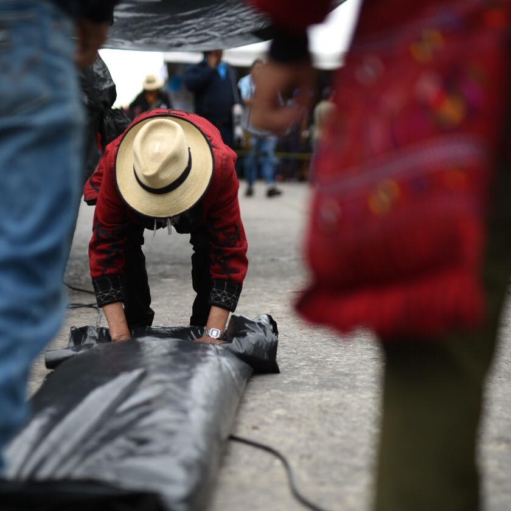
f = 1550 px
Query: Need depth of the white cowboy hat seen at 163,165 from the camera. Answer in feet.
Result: 14.2 feet.
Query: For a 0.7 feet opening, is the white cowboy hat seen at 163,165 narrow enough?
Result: No.
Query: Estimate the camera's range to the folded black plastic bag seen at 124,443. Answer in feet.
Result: 10.1 feet.
